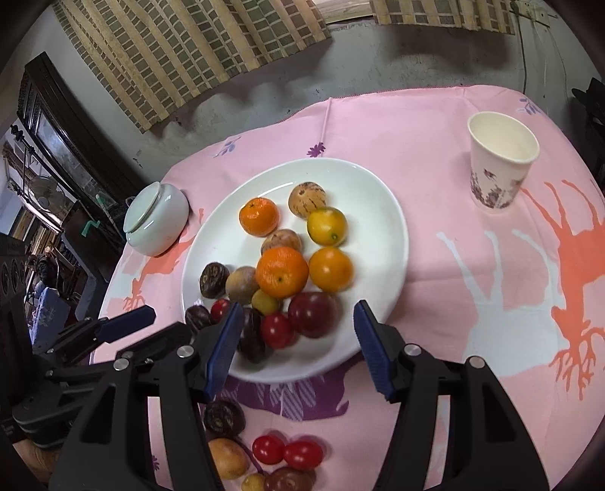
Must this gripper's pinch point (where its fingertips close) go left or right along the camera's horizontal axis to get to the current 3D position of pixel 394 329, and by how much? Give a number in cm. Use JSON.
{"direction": "right", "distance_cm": 4.1}

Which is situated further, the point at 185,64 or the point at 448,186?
the point at 185,64

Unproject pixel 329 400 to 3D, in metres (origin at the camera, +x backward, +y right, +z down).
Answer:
(-0.163, 0.025, 0.129)

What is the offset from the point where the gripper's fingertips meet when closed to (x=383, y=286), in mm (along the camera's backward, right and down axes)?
(-51, 67, -4)

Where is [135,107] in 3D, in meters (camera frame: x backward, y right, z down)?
(-0.711, -0.740, -0.628)

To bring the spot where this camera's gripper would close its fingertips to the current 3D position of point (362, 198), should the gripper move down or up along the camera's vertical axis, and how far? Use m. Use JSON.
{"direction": "up", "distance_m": 0.087}

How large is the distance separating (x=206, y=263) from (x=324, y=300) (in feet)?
0.595

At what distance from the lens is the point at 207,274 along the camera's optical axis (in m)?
0.252

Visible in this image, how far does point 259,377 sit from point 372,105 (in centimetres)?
41.0

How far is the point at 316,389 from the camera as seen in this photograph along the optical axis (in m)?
0.172

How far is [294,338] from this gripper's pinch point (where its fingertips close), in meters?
0.080

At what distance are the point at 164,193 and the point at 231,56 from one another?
0.571m

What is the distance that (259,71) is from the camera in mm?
668

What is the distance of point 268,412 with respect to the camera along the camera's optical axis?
0.174 metres

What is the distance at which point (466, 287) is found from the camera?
6.29 inches

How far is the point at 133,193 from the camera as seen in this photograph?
109.7 cm

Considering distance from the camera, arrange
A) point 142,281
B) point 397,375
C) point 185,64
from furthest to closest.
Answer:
point 185,64, point 142,281, point 397,375

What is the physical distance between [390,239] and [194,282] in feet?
0.747

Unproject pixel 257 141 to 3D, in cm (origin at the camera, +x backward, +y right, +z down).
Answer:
(-40.8, -8.1, -20.2)

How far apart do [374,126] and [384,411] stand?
345 millimetres

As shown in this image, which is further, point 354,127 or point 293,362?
point 354,127

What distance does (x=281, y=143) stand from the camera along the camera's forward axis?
368mm

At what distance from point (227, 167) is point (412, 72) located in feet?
2.406

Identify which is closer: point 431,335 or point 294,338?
point 431,335

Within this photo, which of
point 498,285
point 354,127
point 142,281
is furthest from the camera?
point 142,281

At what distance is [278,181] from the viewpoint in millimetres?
298

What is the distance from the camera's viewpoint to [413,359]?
0.227 feet
